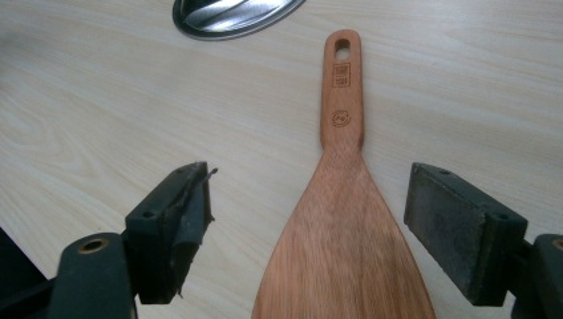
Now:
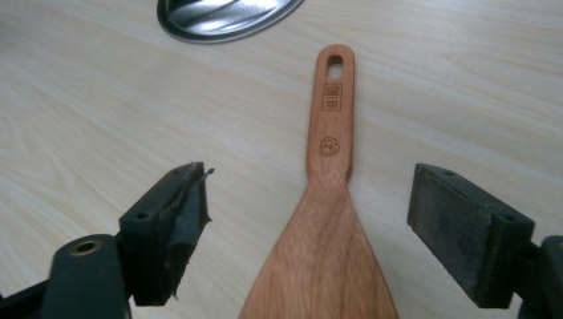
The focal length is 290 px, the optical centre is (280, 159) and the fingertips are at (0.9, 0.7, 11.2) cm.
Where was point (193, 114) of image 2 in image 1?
[211, 102]
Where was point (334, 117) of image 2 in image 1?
[344, 92]
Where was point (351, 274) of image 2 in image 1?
[368, 229]
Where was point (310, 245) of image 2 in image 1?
[328, 206]
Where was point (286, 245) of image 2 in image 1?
[305, 208]
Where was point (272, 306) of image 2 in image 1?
[295, 264]
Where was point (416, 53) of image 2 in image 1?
[418, 33]
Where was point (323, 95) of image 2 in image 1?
[332, 74]
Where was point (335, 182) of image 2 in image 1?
[348, 149]
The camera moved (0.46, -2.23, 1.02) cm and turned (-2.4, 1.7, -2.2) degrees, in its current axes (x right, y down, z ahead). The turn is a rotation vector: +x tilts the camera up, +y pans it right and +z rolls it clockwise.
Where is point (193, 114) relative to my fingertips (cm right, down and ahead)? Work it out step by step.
In image 1: (211, 102)
Lens distortion: small
Without the rotation = (211, 102) rotated by (2.4, -1.7, 2.2) degrees = (204, 86)
Shift in y = 86 − 114 = -28 px
Pixels from centre = 86 − 159 = -73 px
Depth = (focal length × move down − pixels from centre × move ahead) / shift = (290 × (-2.23) − (-73) × 1.02) / (-28) = (-646.7 − (-74.46)) / (-28) = -572.24 / (-28) = 20.4 cm
Right of the camera = (x − centre x) × depth / focal length = (193 − 280) × 20.4 / 290 = -6.1 cm
Down from the camera = (y − centre y) × depth / focal length = (114 − 159) × 20.4 / 290 = -3.2 cm
Offset = (right, down, depth) − fingertips = (-6.1, -3.2, 20.4) − (0.9, 0.7, 11.2) = (-7.0, -3.9, 9.2) cm
Between the fingers? no
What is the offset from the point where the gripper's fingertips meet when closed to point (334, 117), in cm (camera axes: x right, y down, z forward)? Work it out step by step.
In image 1: (344, 92)
Lens distortion: small
Without the rotation = (344, 92) rotated by (2.4, -1.7, 2.2) degrees = (338, 82)
Shift in y = 82 − 117 = -35 px
Pixels from centre = 82 − 159 = -77 px
Depth = (focal length × move down − pixels from centre × move ahead) / shift = (290 × (-2.23) − (-77) × 1.02) / (-35) = (-646.7 − (-78.54)) / (-35) = -568.16 / (-35) = 16.2 cm
Right of the camera = (x − centre x) × depth / focal length = (334 − 280) × 16.2 / 290 = 3.0 cm
Down from the camera = (y − centre y) × depth / focal length = (117 − 159) × 16.2 / 290 = -2.3 cm
Offset = (right, down, depth) − fingertips = (3.0, -2.3, 16.2) − (0.9, 0.7, 11.2) = (2.1, -3.0, 5.0) cm
Between the fingers? no
